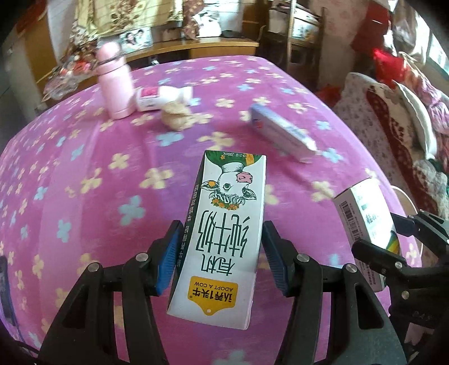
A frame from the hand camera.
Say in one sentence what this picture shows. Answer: A black gripper holds a dark box with a cartoon cow on it above a table with a purple floral tablecloth and a few other items.
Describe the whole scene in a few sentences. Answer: A table covered with a purple cloth patterned with pale flowers fills most of the view, with a pink bottle-like container, a crumpled beige item and some boxes on it. In front, a black gripper holds a dark box with a cartoon cow on it. Wooden chairs and floral fabric can be seen around the table.
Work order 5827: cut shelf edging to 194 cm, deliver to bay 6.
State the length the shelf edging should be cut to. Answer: 194 cm
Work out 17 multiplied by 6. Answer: 102
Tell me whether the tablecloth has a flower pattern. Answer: Yes, it does.
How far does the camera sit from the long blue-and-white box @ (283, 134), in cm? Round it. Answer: 23 centimetres
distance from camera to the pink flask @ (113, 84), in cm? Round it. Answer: 24 centimetres
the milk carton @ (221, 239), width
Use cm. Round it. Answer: 4 centimetres
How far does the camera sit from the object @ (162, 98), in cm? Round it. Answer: 28 centimetres
